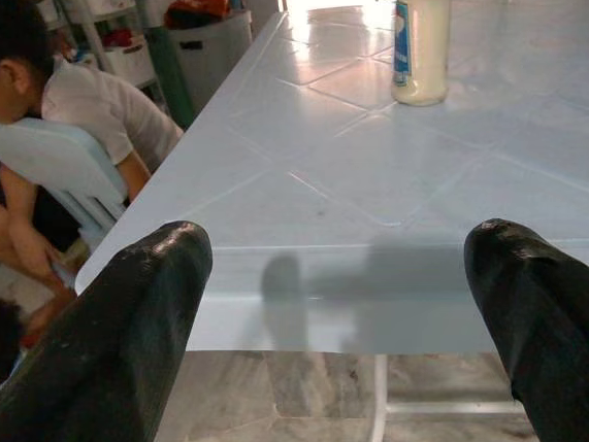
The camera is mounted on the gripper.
Weighing the bottle seen at x=422, y=34 against point x=466, y=187 for camera distance, the nearer is point x=466, y=187.
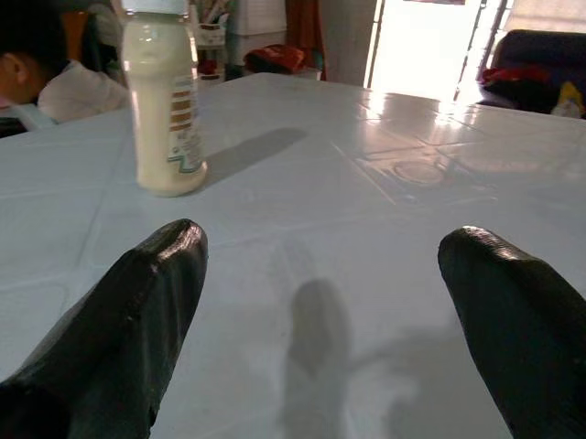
Weighing the bottle seen at x=166, y=110 against point x=226, y=170 for camera distance, the nearer is the bottle seen at x=166, y=110.
